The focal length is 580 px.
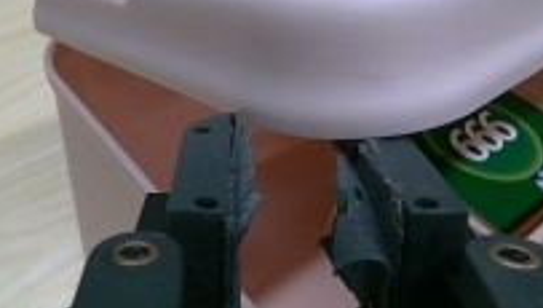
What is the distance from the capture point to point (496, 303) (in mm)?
65

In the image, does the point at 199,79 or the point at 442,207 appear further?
the point at 199,79

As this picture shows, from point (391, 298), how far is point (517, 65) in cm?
6.3

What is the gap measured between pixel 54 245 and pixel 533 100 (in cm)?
25.0

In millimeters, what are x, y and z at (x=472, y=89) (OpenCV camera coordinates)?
(36, -12, 105)

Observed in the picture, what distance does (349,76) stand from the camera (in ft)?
0.311

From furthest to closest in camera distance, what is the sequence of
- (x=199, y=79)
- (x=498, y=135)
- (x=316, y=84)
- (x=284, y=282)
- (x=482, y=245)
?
(x=284, y=282), (x=498, y=135), (x=199, y=79), (x=316, y=84), (x=482, y=245)

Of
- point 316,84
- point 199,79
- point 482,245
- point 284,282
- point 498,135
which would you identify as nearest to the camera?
point 482,245

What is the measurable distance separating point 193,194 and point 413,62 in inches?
1.68

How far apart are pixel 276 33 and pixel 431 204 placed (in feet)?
0.124

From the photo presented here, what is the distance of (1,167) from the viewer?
0.318 metres

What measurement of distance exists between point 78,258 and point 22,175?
6.7cm

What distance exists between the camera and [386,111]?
3.79 inches

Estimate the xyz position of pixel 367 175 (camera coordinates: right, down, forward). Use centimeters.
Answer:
(1.5, 0.3, 9.2)

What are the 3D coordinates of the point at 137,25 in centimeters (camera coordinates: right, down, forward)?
(-3.4, -3.3, 14.4)

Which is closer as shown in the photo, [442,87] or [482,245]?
[482,245]

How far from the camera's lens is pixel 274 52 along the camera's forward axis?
0.097m

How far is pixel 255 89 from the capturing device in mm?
104

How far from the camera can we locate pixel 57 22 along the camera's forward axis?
183 mm

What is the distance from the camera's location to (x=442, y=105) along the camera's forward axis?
100mm

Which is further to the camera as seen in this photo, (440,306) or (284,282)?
(284,282)

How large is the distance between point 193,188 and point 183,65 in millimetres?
56

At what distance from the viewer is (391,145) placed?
95 millimetres
